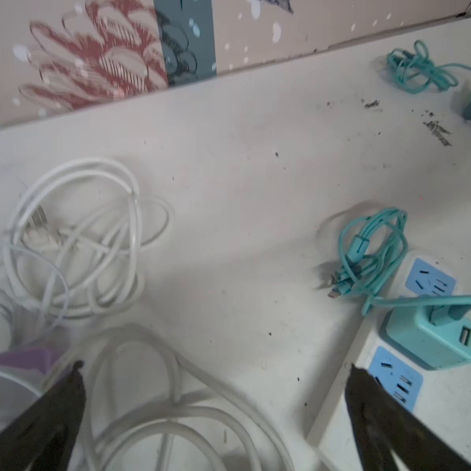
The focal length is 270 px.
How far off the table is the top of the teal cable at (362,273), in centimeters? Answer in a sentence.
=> Its top is 3.8 centimetres up.
